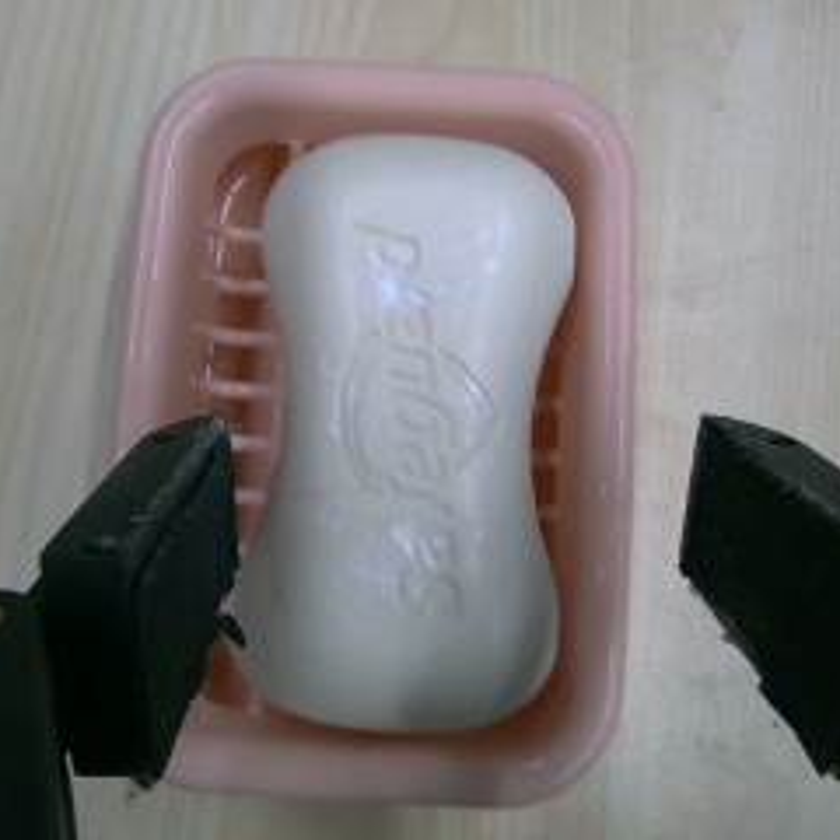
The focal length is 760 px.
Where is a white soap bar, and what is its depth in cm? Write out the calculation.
Position in the image: (397, 607)
Edge pixels: (390, 730), (417, 139)
Size in the image = √((417 − 390)² + (730 − 139)²) = 592 px
Real size ≈ 9.1 cm
Distance from the camera = focal length × real size / size in the image = 760 × 9.1 / 592 = 11.7 cm
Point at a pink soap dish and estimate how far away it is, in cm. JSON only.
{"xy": [257, 110], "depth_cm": 13.7}
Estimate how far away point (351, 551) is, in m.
0.108
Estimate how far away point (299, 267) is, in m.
0.116
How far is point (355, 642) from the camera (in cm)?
10.7
